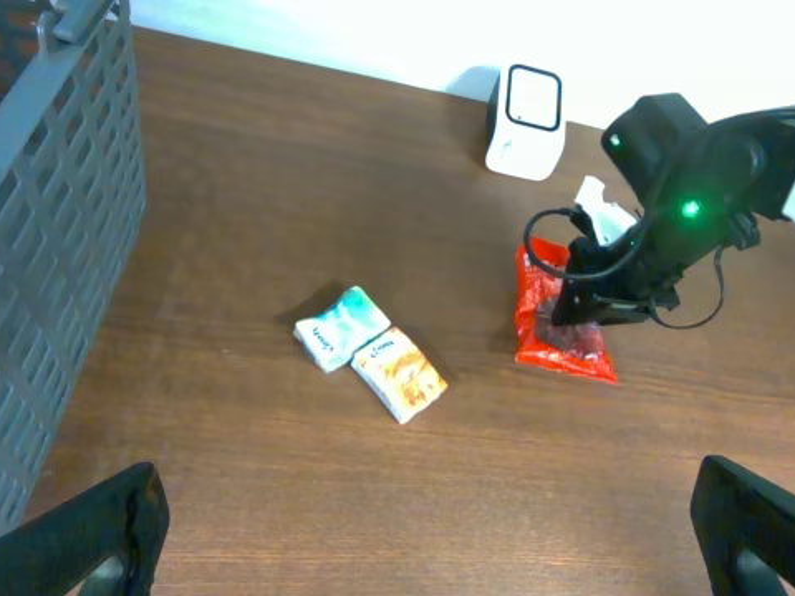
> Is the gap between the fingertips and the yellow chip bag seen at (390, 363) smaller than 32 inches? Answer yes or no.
Yes.
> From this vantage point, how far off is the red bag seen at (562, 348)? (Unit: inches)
Close to 20.6 inches.
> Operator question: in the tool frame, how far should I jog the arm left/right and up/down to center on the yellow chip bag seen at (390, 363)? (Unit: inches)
Go 1.6 inches to the left and 7.6 inches down.
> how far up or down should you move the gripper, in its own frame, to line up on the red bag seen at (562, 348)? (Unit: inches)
The up/down move of the end effector in its own frame that lines it up with the red bag seen at (562, 348) is 7.9 inches down.
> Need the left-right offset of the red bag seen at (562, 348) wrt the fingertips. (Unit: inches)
Around 4.9 inches to the right.
